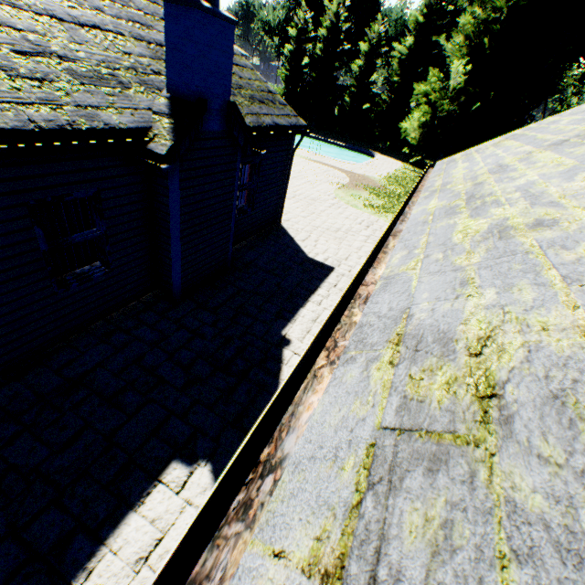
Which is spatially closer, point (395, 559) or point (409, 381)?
point (395, 559)

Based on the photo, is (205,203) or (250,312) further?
(250,312)

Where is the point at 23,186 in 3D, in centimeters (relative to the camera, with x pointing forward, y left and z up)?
(379, 349, 138)

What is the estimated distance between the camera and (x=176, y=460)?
13.4ft

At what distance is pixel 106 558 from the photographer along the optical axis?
319 cm

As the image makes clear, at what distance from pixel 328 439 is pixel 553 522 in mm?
607

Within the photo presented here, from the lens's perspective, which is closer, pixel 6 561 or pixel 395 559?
pixel 395 559

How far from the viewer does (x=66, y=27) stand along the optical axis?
4289mm

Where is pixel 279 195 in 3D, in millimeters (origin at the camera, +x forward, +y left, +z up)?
(10672, 484, 3552)

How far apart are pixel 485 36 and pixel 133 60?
1169 inches

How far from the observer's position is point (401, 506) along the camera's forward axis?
757 mm

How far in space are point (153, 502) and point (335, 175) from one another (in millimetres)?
20087

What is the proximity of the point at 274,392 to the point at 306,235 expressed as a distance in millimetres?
7127

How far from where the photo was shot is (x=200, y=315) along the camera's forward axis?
6484 millimetres

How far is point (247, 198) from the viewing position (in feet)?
31.1

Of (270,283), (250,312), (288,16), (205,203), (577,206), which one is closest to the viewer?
(577,206)

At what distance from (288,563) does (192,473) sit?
3.95 meters

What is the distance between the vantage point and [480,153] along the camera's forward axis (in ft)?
22.0

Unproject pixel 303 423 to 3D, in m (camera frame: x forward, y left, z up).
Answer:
(1.39, -0.05, -0.62)

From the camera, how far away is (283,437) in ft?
4.32

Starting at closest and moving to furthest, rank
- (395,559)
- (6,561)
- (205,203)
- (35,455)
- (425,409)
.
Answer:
(395,559) → (425,409) → (6,561) → (35,455) → (205,203)

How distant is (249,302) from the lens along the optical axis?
7227 millimetres

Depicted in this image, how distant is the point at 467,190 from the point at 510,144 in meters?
3.50
